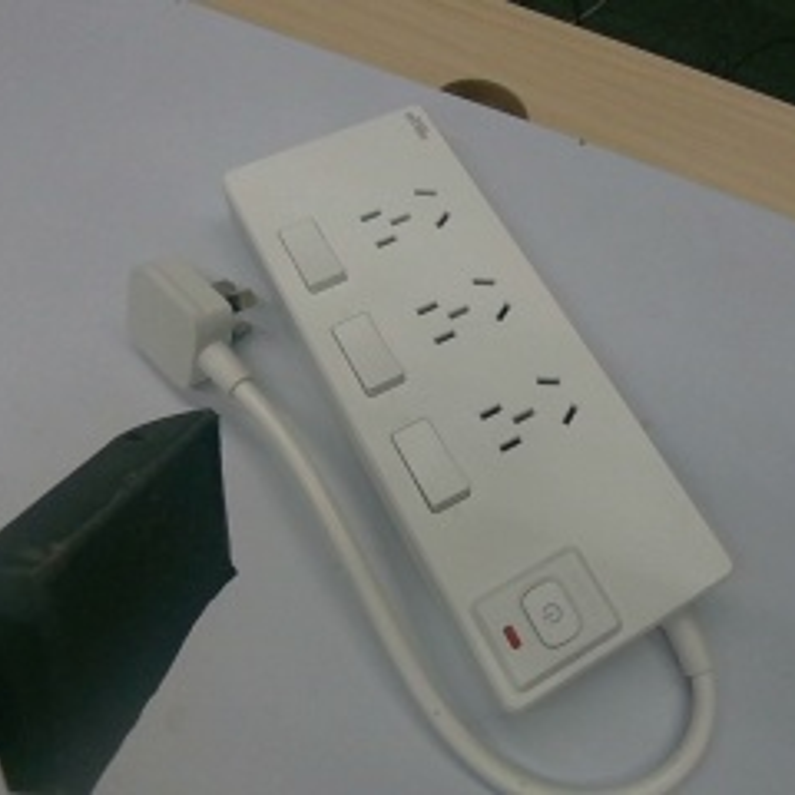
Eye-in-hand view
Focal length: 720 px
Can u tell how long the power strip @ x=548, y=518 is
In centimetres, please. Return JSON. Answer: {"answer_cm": 20.9}
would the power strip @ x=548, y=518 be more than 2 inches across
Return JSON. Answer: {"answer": true}
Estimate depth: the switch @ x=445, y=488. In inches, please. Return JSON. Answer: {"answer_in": 8.8}
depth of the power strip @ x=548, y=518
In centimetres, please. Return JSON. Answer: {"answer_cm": 22.5}
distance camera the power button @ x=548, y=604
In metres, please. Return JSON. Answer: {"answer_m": 0.212}
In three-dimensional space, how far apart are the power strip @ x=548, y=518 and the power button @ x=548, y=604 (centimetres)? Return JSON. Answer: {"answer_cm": 2.7}
